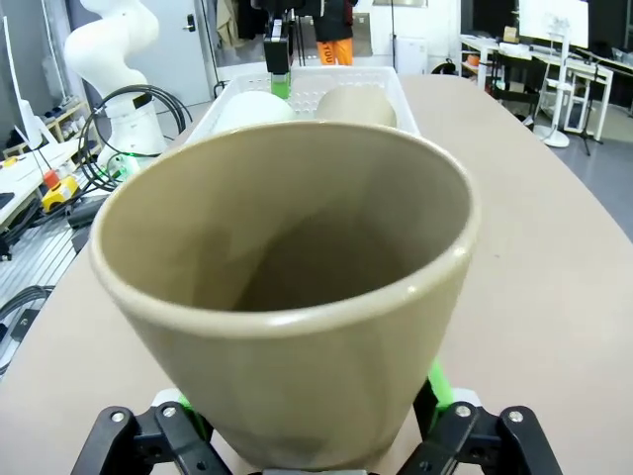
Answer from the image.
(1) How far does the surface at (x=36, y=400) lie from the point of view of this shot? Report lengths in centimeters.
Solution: 19.7 cm
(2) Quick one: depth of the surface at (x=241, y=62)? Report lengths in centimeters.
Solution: 355.7 cm
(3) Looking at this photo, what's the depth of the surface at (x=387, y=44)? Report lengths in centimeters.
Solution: 337.9 cm
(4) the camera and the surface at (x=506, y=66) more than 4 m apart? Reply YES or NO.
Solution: NO
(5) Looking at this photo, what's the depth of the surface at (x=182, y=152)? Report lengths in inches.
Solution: 3.9 in
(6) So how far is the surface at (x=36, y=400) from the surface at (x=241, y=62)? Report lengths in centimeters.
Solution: 405.1 cm
